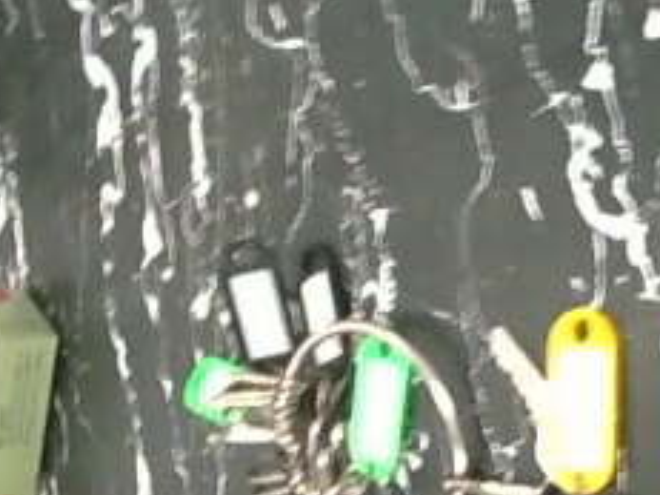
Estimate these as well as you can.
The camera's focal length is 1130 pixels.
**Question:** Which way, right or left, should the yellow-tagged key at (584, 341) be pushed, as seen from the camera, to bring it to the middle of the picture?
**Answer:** Left

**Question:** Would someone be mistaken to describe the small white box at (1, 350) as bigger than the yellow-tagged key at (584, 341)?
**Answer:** No

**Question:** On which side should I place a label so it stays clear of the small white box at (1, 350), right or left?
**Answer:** Right

